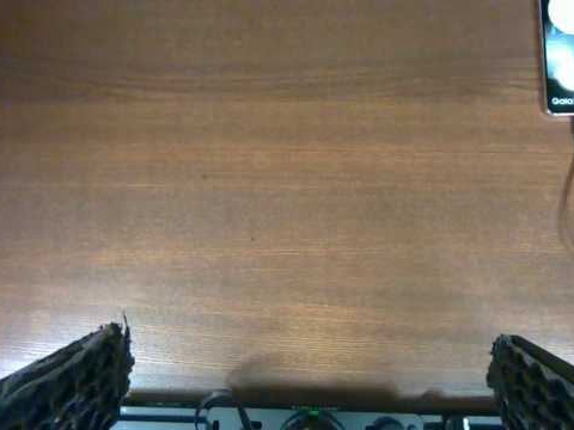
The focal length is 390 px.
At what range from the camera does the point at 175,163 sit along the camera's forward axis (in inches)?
17.07

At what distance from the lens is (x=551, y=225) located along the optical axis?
14.72 inches

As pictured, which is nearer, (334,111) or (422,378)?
(422,378)

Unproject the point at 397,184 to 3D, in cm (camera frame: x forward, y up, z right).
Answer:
(40.0, 3.2, 11.6)

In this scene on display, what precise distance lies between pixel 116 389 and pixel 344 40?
1.389ft

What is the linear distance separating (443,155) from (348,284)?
168 mm

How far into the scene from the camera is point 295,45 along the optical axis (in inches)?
17.11

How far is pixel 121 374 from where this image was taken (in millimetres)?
95

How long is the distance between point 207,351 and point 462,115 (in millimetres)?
364

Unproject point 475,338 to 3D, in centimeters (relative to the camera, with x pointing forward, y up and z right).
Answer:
(37.0, -12.3, 18.7)

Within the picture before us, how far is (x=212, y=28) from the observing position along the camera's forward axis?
0.450 m

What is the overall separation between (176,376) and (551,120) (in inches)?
18.67

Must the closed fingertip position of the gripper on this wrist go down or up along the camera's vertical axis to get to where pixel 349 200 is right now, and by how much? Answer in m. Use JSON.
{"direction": "up", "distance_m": 0.050}

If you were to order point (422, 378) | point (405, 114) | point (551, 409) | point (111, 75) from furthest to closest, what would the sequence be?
point (111, 75)
point (405, 114)
point (422, 378)
point (551, 409)

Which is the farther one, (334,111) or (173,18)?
(173,18)

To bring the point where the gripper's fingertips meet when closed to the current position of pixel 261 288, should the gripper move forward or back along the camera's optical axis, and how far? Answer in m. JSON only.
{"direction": "forward", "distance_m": 0.309}

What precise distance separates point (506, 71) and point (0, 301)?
0.598 meters

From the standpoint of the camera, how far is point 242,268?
0.409 metres

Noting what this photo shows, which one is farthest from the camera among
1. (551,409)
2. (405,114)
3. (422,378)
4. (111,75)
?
(111,75)

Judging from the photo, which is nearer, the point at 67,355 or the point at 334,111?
the point at 67,355

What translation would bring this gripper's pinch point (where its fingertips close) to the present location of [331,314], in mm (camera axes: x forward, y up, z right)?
(296, -67, 39)

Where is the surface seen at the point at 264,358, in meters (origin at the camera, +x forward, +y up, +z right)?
(0.394, -0.145, -0.022)

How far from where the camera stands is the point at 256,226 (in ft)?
1.355

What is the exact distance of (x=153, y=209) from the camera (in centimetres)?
43.0

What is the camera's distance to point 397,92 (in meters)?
0.413

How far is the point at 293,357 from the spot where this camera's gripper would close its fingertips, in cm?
31.6

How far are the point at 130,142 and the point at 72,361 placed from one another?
40.3cm
